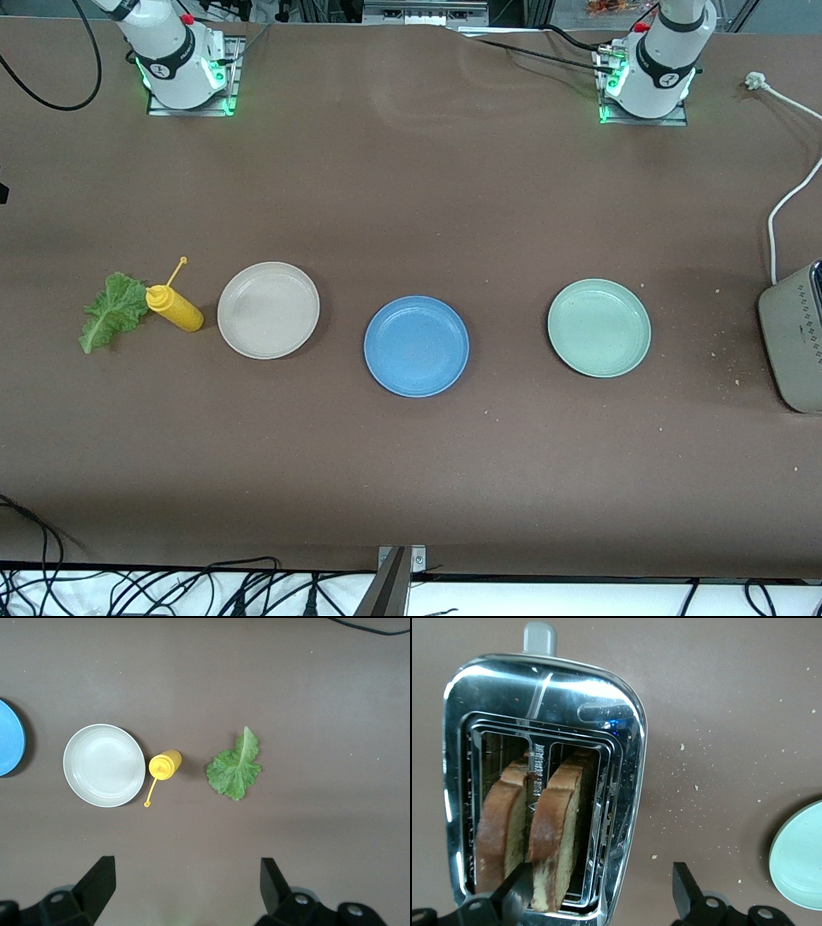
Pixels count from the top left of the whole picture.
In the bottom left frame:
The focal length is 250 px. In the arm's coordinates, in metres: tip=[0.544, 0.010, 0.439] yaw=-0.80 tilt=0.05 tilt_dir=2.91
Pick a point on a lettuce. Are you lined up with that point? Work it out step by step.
Lettuce: pixel (235, 767)
Going straight down, the gripper lands at: (208, 771)
Offset right in the image ≈ 0.062 m
Offset up in the image ≈ 0.011 m
Image right, in the arm's axes = (cos(yaw), sin(yaw)) = (cos(-0.80), sin(-0.80)) = (0.697, -0.717)
Image up, in the arm's axes = (-sin(yaw), cos(yaw)) = (0.717, 0.697)
Move = offset right × image right + offset up × image up = 0.062 × (0.697, -0.717) + 0.011 × (0.717, 0.697) = (0.051, -0.037) m
New position = tip + move = (0.544, 0.010) + (0.051, -0.037) = (0.595, -0.027) m
Distance to move = √(0.051² + (-0.037)²) = 0.063 m
Lined up (within 0.02 m)? 0.063 ≥ 0.02, so no
